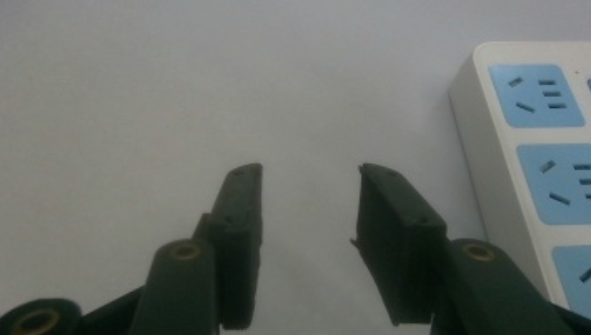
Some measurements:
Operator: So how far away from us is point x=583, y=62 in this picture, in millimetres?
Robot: 171 mm
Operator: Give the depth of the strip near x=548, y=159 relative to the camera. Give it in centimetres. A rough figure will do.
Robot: 15 cm
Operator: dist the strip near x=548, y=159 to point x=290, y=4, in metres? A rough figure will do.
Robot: 0.16 m
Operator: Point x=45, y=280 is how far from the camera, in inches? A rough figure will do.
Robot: 6 in
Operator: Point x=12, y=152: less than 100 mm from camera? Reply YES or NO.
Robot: NO
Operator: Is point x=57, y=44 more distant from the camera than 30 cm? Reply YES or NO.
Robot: NO
